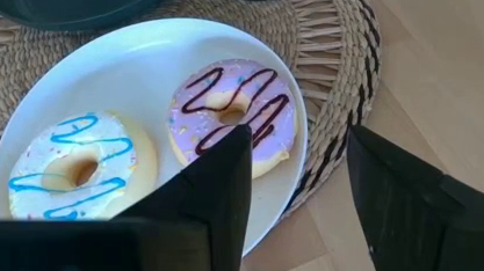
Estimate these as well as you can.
Prompt: Would the left-right distance between the pink donut @ 236,112 and the cream donut @ 73,165 start shrinking if the pink donut @ 236,112 rolled toward the right of the picture?
Response: no

Prompt: Which way in the image should the cream donut @ 73,165 be dragged so it ends up nearer the pink donut @ 236,112, right or left?
Response: right

Prompt: Suppose the image is rotated 180 degrees. Which of the pink donut @ 236,112 or the cream donut @ 73,165 would end up nearer the bottom edge?
Response: the pink donut

